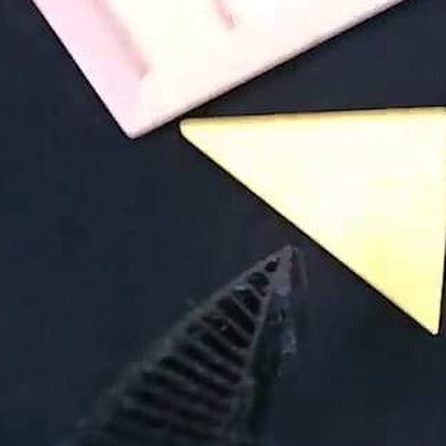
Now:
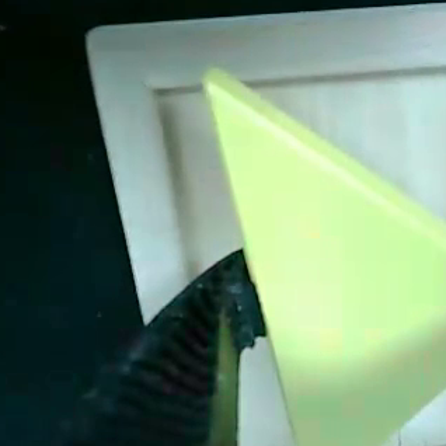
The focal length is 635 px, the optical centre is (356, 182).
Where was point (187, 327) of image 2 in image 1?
on the gripper
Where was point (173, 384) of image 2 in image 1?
on the gripper
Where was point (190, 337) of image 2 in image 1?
on the gripper
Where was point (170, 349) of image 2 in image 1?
on the gripper
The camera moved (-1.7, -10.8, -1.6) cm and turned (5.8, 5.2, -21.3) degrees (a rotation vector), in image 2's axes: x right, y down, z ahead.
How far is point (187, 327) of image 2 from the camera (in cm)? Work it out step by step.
Match in image 1: it moves with the camera, so can't triangulate
Estimated depth: about 10.3 cm
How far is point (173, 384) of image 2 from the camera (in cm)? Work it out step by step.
Match in image 1: it moves with the camera, so can't triangulate
Estimated depth: about 9.2 cm
